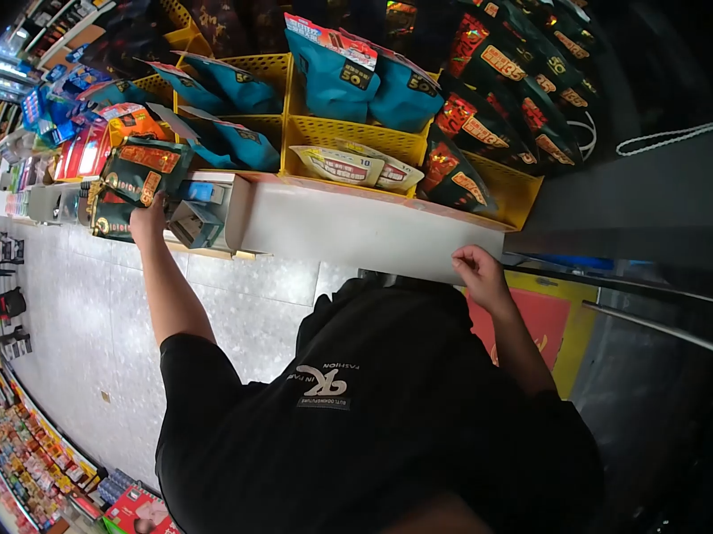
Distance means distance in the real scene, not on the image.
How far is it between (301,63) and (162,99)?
383 mm

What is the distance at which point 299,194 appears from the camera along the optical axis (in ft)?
1.91

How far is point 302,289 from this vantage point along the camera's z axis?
1.41m

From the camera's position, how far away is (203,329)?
1.157 feet

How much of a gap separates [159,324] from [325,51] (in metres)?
0.45

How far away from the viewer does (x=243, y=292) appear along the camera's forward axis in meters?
1.40

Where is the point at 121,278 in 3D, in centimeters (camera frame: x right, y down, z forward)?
(-160.4, 5.4, 135.6)

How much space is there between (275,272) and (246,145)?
1052mm

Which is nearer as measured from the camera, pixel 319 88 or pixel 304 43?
pixel 304 43

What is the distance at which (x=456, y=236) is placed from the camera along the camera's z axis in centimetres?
58.5

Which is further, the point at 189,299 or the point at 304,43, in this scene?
the point at 189,299

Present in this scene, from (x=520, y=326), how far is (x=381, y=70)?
0.44 m

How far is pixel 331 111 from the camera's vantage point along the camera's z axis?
43.1cm

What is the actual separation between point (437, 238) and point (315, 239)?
269mm

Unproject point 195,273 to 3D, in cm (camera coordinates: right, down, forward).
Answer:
(-94.9, 3.2, 141.2)

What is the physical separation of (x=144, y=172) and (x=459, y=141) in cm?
61.0

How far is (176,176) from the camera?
44.6cm

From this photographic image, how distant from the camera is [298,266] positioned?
139.3cm

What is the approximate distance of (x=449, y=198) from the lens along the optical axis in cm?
49.2

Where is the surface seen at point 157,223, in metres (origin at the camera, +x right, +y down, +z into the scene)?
(-0.338, -0.078, 0.371)
